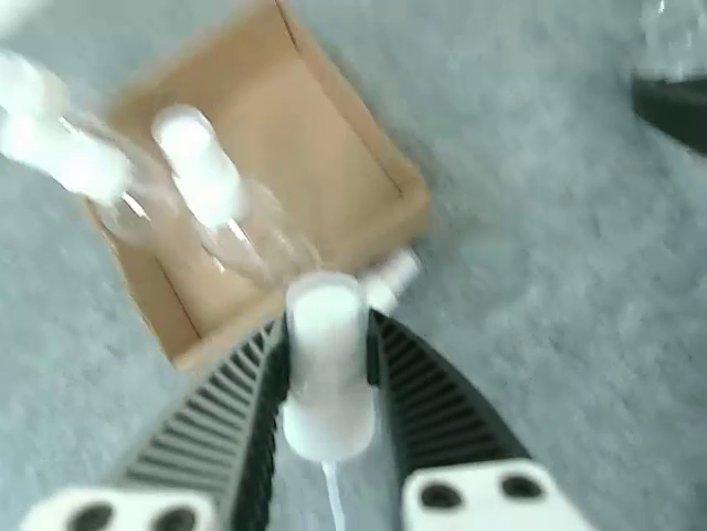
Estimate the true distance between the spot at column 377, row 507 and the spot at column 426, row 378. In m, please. Best guess: 0.184 metres.
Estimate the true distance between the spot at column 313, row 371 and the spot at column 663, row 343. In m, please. Best guess: 0.207 metres.
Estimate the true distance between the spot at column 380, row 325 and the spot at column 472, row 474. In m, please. Best guess: 0.057 metres.
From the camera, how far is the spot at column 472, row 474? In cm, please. Somewhere near 7.6 centimetres.
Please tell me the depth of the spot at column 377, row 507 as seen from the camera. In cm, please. Approximately 26.1 centimetres.
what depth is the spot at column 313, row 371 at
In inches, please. Depth: 5.0 inches.
